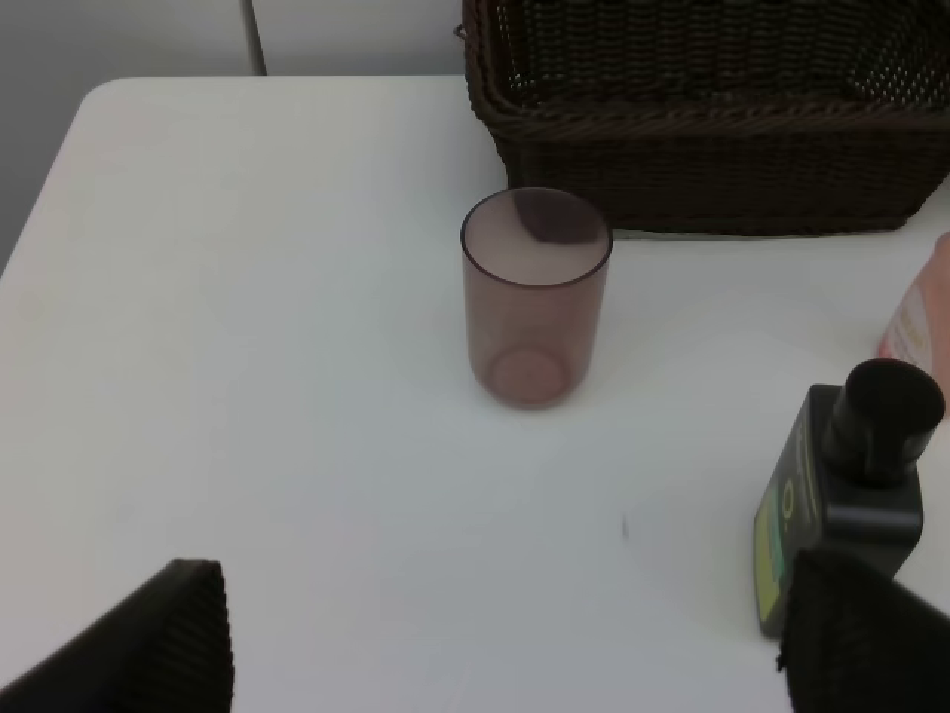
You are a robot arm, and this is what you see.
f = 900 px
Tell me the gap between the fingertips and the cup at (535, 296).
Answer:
roughly 27.8 centimeters
